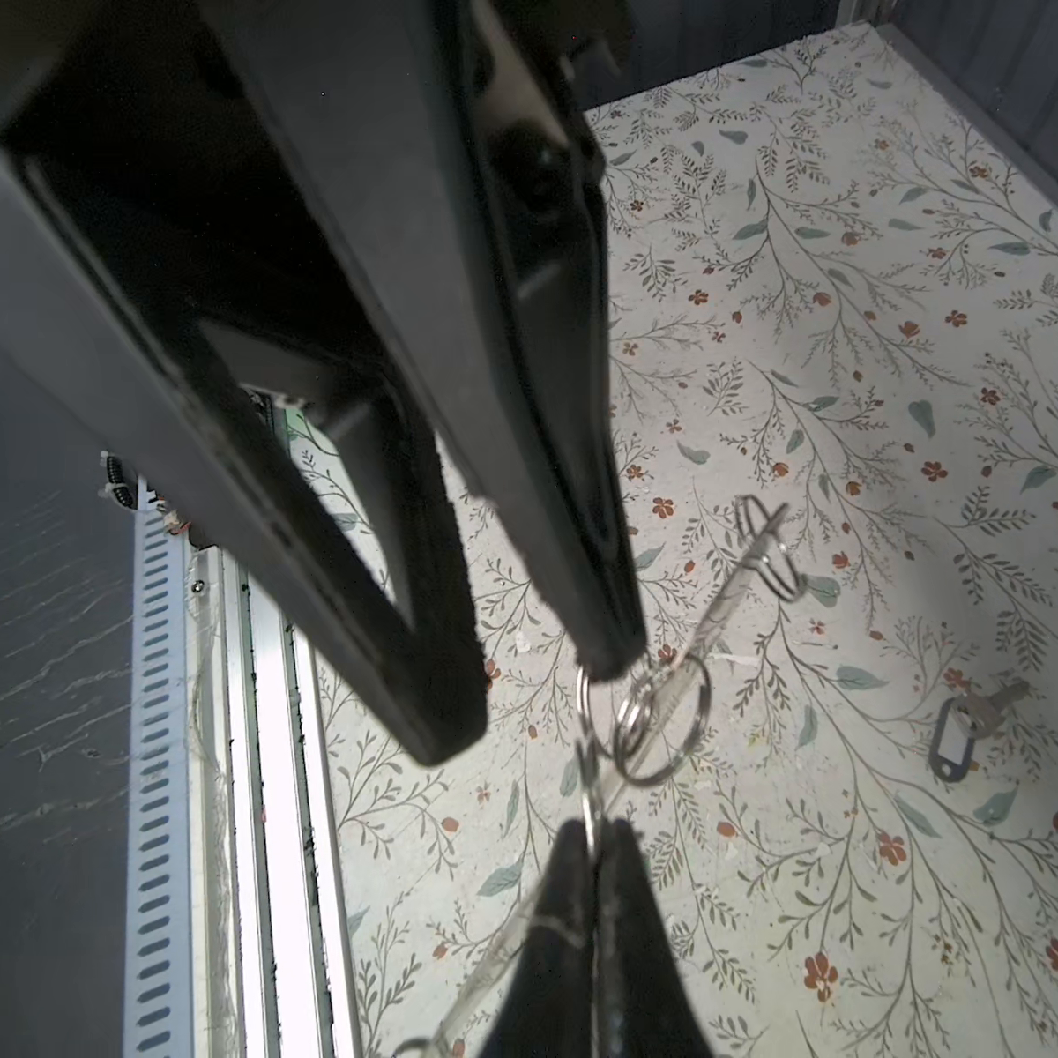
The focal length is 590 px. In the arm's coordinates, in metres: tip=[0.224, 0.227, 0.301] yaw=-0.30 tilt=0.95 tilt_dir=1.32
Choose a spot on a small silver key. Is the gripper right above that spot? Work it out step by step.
Small silver key: pixel (998, 706)
Spot straight below the gripper: (628, 846)
Offset right in the image ≈ 0.232 m
Offset up in the image ≈ 0.070 m
Image right, in the arm's axes = (cos(yaw), sin(yaw)) = (cos(-0.30), sin(-0.30)) = (0.955, -0.296)
Image up, in the arm's axes = (-sin(yaw), cos(yaw)) = (0.296, 0.955)
Move = offset right × image right + offset up × image up = 0.232 × (0.955, -0.296) + 0.070 × (0.296, 0.955) = (0.242, -0.002) m
Target = tip + move = (0.224, 0.227) + (0.242, -0.002) = (0.466, 0.225) m
Length of the move = √(0.242² + (-0.002)²) = 0.242 m
Lined up (within 0.02 m)? 0.242 ≥ 0.02, so no
